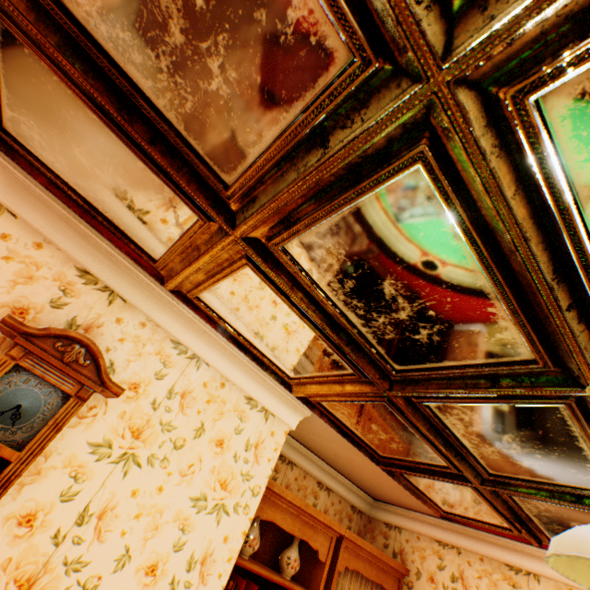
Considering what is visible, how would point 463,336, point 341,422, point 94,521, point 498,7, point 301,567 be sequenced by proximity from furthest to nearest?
1. point 301,567
2. point 341,422
3. point 94,521
4. point 463,336
5. point 498,7

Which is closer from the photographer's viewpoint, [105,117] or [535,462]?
[105,117]

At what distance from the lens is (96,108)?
1263mm

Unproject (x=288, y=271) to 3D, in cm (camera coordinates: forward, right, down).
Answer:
(154, -4, -12)

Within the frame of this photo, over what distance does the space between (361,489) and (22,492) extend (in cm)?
432

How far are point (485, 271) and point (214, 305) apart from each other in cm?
169

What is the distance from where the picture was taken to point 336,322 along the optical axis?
5.55ft

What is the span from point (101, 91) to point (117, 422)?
1.88 m

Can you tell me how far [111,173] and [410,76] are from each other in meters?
1.51

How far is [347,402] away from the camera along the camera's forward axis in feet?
7.84

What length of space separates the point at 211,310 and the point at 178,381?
2.04 feet

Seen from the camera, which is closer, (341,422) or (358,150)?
(358,150)

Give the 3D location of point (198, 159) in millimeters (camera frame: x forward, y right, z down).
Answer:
(1246, -407, -570)

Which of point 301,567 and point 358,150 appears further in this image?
point 301,567

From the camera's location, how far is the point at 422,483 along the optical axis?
10.4ft

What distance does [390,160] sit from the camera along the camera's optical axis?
37.5 inches

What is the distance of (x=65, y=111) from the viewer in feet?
4.51

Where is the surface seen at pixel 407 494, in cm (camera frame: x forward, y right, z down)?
(378, 143, 256)

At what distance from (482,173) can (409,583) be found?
5032mm

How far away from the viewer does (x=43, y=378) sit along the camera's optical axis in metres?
1.54

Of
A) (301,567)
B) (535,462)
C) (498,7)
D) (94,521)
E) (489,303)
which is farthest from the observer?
(301,567)

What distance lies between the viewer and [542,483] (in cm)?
208

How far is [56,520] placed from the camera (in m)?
1.66
